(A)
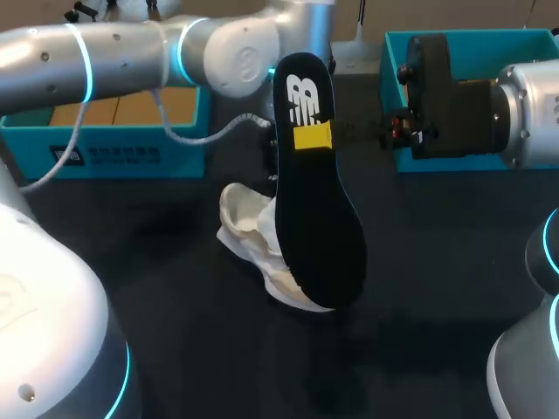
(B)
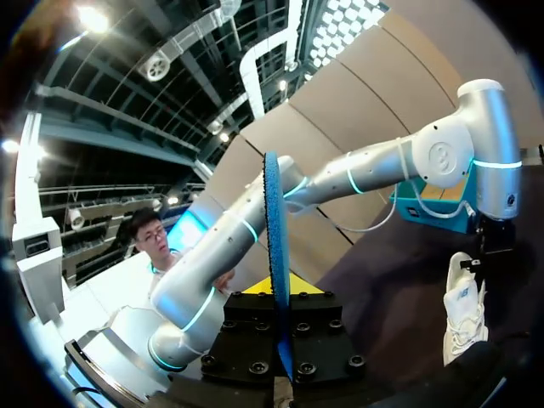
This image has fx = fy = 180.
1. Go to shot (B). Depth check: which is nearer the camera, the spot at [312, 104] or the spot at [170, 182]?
the spot at [312, 104]
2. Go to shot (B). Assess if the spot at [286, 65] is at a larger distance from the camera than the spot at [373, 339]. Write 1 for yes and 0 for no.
1
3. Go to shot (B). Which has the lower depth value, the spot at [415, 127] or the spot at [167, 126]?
the spot at [415, 127]
